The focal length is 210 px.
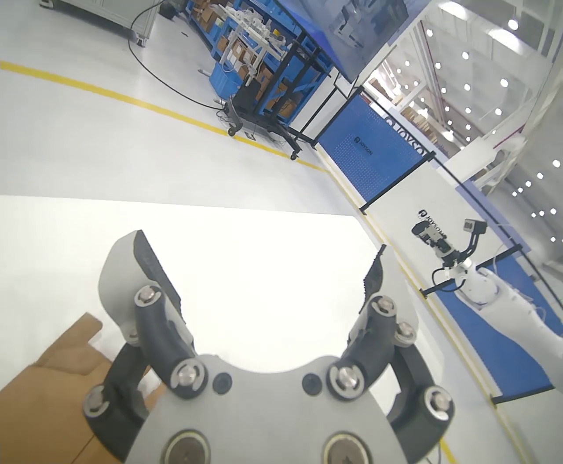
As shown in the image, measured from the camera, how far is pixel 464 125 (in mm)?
4487

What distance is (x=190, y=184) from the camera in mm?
1304

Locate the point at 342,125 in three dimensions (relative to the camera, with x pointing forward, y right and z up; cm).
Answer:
(343.6, 122.7, 183.5)

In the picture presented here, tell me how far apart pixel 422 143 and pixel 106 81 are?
3.527 meters

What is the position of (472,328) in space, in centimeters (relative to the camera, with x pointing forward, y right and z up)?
(250.5, 259.9, -118.3)

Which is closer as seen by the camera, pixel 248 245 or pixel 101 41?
pixel 248 245

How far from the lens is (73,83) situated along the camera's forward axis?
120.1cm

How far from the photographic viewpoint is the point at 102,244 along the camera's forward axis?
0.770 feet

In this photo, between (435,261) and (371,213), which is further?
(371,213)

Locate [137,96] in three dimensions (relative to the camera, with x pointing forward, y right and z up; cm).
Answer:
(152.7, -99.8, 106.0)

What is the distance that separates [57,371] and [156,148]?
144.6cm

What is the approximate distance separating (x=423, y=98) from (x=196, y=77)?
5119 mm

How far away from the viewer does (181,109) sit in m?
1.797

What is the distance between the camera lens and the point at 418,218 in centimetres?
277.4

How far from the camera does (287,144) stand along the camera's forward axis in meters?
2.975

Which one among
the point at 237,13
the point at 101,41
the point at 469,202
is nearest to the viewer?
the point at 101,41

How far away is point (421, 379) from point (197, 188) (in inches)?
54.80

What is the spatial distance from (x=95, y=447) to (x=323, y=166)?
3.773 metres

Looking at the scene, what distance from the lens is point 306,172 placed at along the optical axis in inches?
109.40

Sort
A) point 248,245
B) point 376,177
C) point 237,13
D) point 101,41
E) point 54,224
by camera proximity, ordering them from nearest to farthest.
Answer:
1. point 54,224
2. point 248,245
3. point 101,41
4. point 237,13
5. point 376,177

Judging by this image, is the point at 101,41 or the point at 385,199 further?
the point at 385,199

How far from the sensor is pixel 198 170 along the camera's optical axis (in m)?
1.435

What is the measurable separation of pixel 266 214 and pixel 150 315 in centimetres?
42.1
